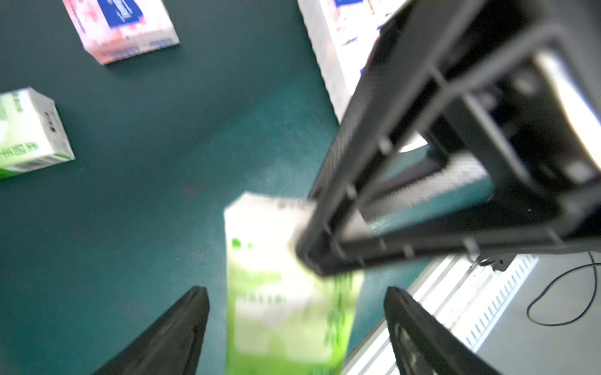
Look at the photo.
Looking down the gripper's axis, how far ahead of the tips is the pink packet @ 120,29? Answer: 16 centimeters.
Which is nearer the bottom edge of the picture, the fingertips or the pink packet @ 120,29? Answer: The fingertips are closer to the bottom edge than the pink packet @ 120,29.
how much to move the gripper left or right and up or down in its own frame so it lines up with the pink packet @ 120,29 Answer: Shift 15 centimeters to the left and 12 centimeters up.
